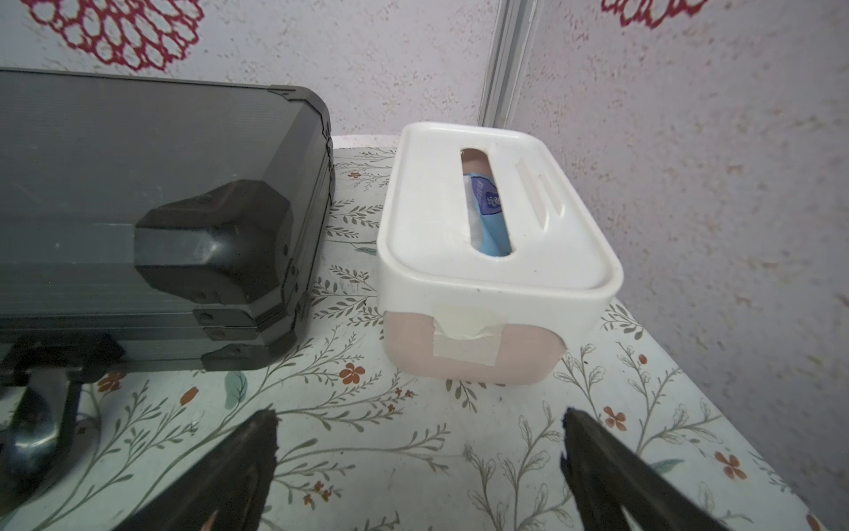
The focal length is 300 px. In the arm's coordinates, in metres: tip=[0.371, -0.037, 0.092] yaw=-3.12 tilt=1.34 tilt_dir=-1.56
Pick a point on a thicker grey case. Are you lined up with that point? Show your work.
Thicker grey case: at (138, 183)
Spot straight below the gripper: (413, 504)
Error right in the picture: about -0.150 m
Error up in the picture: about 0.098 m
Picture right, in the arm's axes = (cos(yaw), sin(yaw)) = (cos(-3.12), sin(-3.12)) = (-1.000, -0.022)
Picture up, in the arm's axes = (-sin(yaw), cos(yaw)) = (0.022, -1.000)
Move = error right * picture right + error up * picture up = -0.150 * (-1.000, -0.022) + 0.098 * (0.022, -1.000) = (0.152, -0.095) m
New position = tip + move = (0.371, -0.037) + (0.152, -0.095) = (0.523, -0.132) m
Length of the move = sqrt(0.152^2 + (-0.095)^2) = 0.179 m
Lined up (within 0.02 m)? 0.179 >= 0.02, so no
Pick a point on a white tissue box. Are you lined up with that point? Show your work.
White tissue box: at (496, 229)
Spot straight below the gripper: (413, 504)
Error right in the picture: about 0.045 m
Error up in the picture: about 0.115 m
Picture right, in the arm's axes = (cos(yaw), sin(yaw)) = (cos(-3.12), sin(-3.12)) = (-1.000, -0.022)
Picture up, in the arm's axes = (-sin(yaw), cos(yaw)) = (0.022, -1.000)
Move = error right * picture right + error up * picture up = 0.045 * (-1.000, -0.022) + 0.115 * (0.022, -1.000) = (-0.042, -0.116) m
New position = tip + move = (0.371, -0.037) + (-0.042, -0.116) = (0.329, -0.153) m
Length of the move = sqrt((-0.042)^2 + (-0.116)^2) = 0.123 m
Lined up (within 0.02 m)? 0.123 >= 0.02, so no
